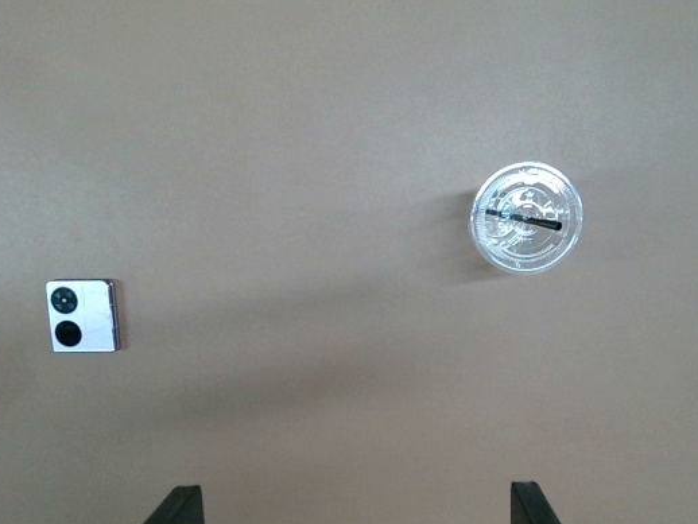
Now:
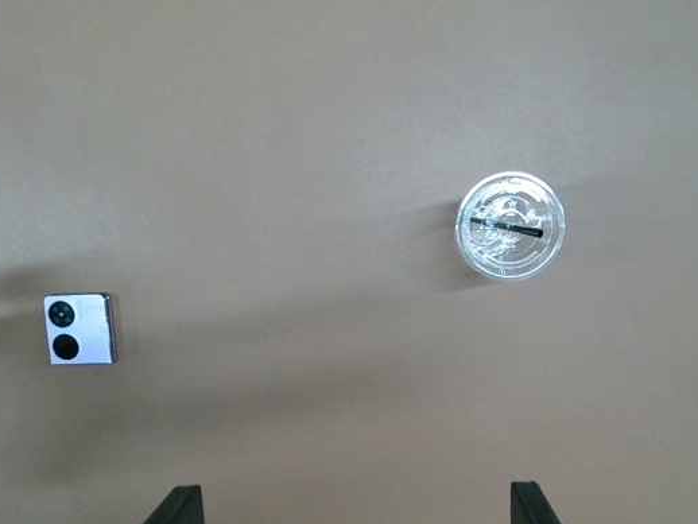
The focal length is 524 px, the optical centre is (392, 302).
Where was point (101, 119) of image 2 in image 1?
[106, 101]
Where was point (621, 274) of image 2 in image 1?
[635, 269]
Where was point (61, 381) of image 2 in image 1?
[63, 369]
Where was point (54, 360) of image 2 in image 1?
[57, 347]
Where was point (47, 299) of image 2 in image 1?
[50, 285]
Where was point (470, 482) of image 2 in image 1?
[476, 477]
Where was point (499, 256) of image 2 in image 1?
[513, 248]
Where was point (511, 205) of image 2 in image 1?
[528, 196]
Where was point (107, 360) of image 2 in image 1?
[110, 348]
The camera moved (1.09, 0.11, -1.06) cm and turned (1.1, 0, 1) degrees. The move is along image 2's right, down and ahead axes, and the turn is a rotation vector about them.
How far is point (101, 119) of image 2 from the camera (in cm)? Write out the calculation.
In image 1: (106, 101)
Lens distortion: small
Corrected for the turn = (106, 101) rotated by (-1.1, 0, -1) degrees = (105, 117)
Parallax in x = 105 - 101 = 4 px, too small to triangulate
Depth ≈ 59.6 cm
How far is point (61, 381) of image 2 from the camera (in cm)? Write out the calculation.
In image 1: (63, 369)
Lens distortion: small
Corrected for the turn = (63, 369) rotated by (-1.1, 0, -1) degrees = (63, 385)
Parallax in y = 385 - 381 = 4 px, too small to triangulate
Depth ≈ 64.6 cm
